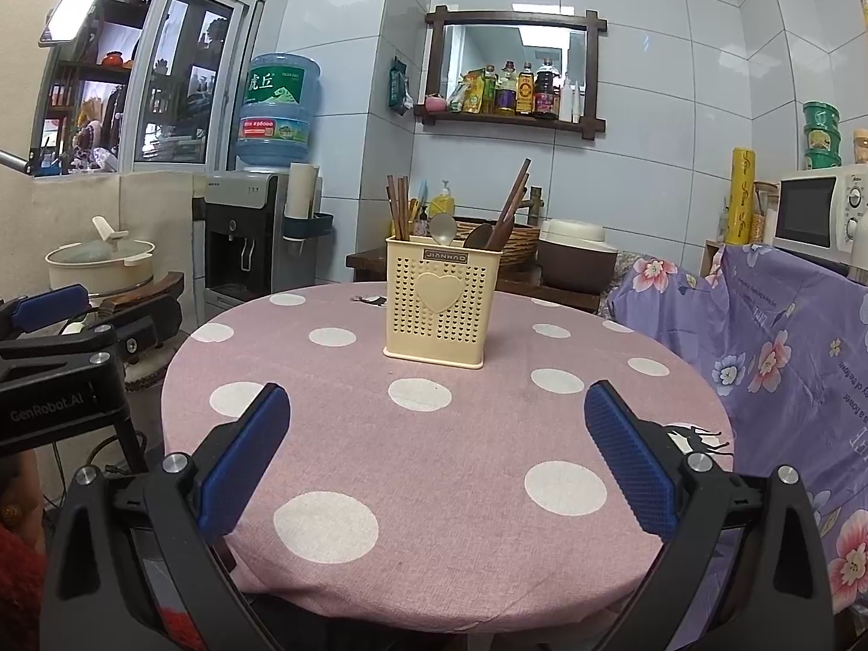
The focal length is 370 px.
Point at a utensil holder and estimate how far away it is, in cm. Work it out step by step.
Pixel: (438, 288)
Edges: (387, 293), (490, 308)
Size in pixels = sqrt((490 - 387)^2 + (308 - 293)^2) = 104 px
Actual size ≈ 13.2 cm
Distance = focal length * actual size / size in pixels = 370 * 13.2 / 104 = 47.0 cm
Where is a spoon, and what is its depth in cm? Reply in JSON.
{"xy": [441, 223], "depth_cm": 47.5}
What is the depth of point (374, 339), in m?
0.540
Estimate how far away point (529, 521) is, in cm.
22.1
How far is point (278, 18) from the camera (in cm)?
116.5
